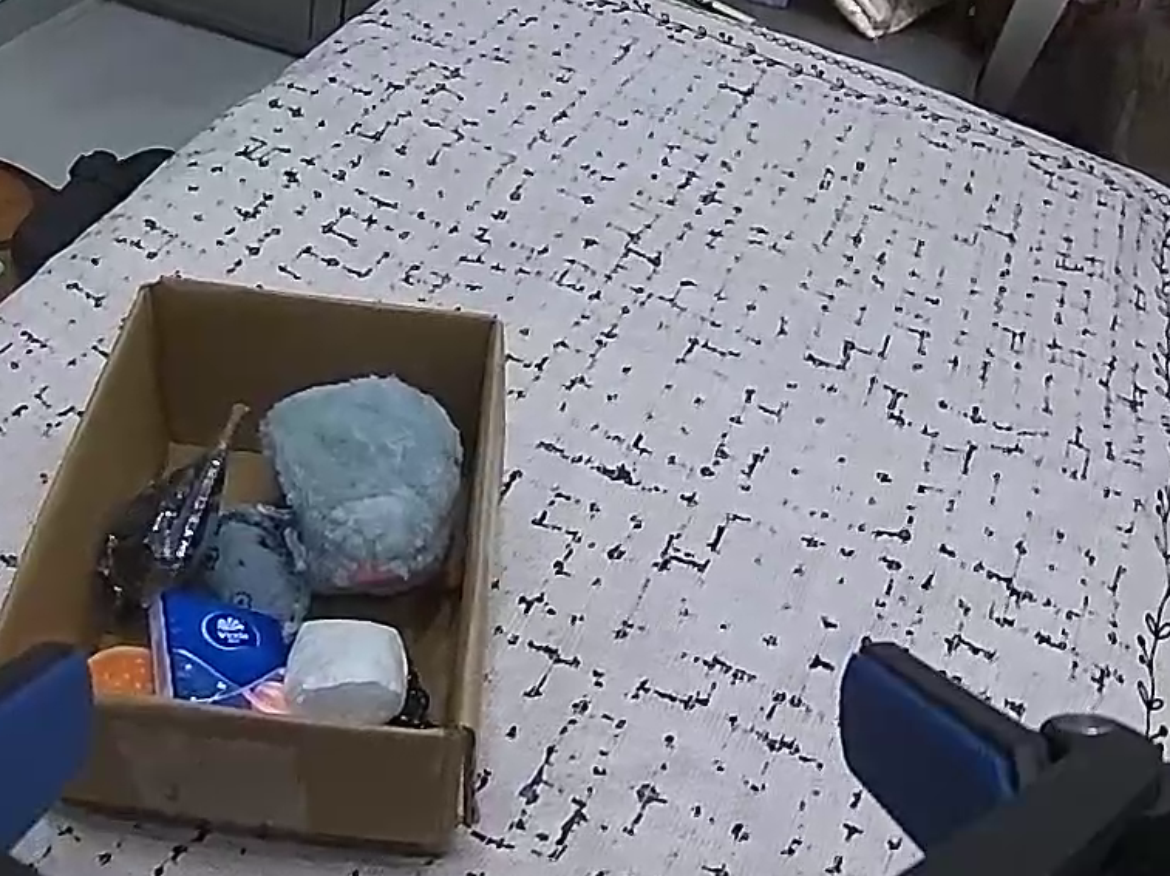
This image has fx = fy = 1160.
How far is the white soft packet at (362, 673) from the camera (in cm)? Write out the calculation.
Actual span ~ 4.4 cm
Edges: (282, 673), (407, 673)
Apparent span = 407 - 282 = 125 px
Depth = focal length * actual span / apparent span = 1160 * 4.4 / 125 = 40.8 cm
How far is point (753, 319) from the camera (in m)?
0.611
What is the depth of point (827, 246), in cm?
67.2
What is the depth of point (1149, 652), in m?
0.469
